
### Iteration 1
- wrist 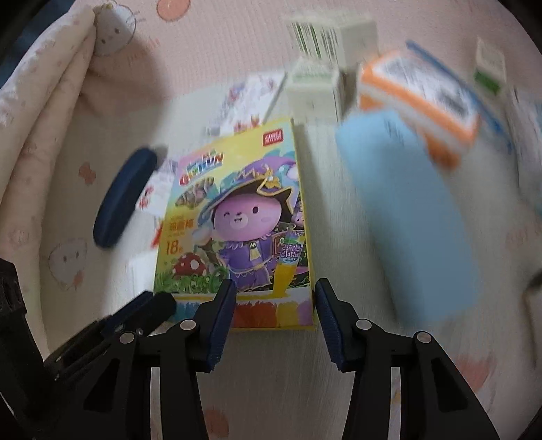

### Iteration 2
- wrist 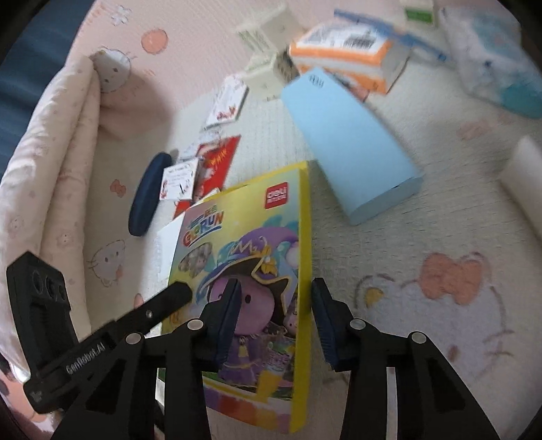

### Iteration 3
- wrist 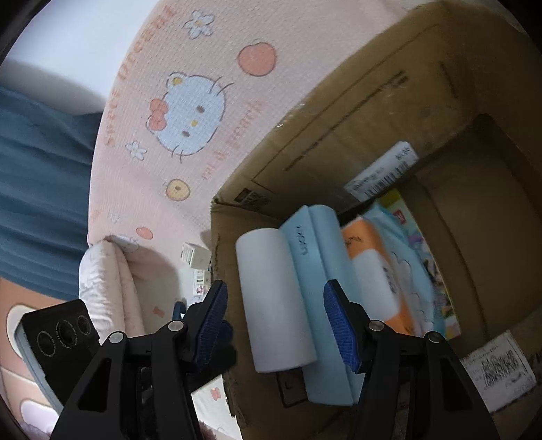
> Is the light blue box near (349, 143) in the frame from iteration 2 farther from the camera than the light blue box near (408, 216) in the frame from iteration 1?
yep
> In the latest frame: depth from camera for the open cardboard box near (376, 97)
13.1 cm
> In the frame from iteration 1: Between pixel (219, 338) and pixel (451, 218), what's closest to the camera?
pixel (219, 338)
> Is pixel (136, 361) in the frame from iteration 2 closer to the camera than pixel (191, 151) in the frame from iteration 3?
yep
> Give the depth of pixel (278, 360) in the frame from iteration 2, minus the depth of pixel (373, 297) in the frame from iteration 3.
-3.5 cm
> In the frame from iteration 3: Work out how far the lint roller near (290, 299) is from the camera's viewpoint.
14.0 cm
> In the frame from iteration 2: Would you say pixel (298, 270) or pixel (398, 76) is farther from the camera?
pixel (398, 76)
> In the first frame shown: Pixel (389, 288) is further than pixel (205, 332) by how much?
4.8 cm
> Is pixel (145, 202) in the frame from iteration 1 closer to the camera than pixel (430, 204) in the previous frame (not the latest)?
nope
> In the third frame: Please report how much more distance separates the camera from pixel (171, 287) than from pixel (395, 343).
70.1 cm
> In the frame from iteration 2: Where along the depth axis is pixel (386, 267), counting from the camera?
13.0 cm
